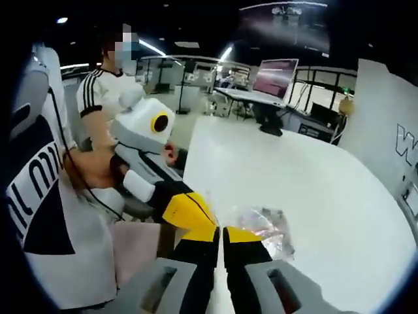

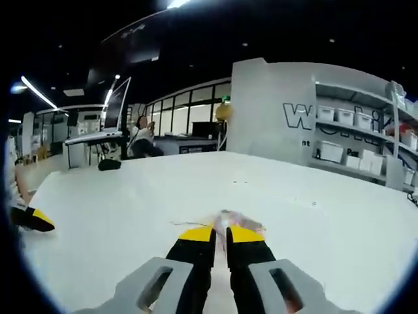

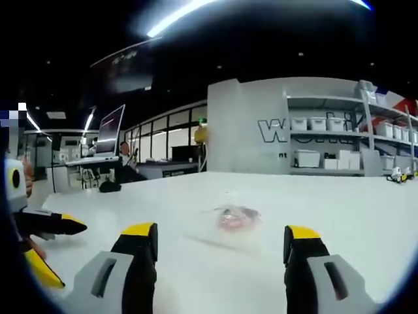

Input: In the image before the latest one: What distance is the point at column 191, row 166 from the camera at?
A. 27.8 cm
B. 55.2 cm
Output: B.
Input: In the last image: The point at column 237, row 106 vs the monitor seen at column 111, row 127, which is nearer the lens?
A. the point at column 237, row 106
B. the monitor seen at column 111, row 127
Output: B.
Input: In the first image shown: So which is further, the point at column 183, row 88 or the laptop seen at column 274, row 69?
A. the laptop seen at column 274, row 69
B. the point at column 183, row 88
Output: B.
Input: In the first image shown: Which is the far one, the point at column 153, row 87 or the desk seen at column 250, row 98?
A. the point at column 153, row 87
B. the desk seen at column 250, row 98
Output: A.
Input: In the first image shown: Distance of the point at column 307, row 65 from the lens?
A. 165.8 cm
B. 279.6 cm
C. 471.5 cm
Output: B.
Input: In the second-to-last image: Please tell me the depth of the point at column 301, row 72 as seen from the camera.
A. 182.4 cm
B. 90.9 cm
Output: A.
